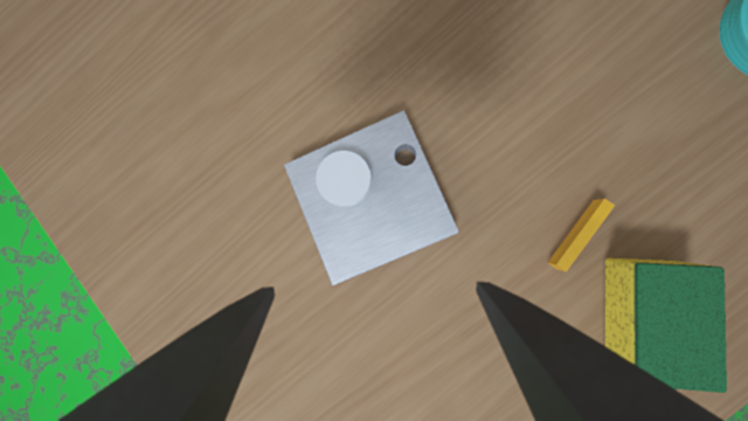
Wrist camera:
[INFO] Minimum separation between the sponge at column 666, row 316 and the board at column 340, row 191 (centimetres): 12.5
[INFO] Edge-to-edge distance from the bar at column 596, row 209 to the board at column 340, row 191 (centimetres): 8.1
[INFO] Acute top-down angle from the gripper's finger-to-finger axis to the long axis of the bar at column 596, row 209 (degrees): 53
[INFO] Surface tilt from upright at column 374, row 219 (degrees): 90
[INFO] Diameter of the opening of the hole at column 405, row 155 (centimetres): 1.9
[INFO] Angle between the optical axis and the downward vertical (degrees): 6
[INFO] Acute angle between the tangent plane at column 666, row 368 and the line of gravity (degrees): 90
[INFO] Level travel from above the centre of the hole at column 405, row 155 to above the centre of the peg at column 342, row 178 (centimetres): 5.5
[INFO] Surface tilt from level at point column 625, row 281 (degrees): 89
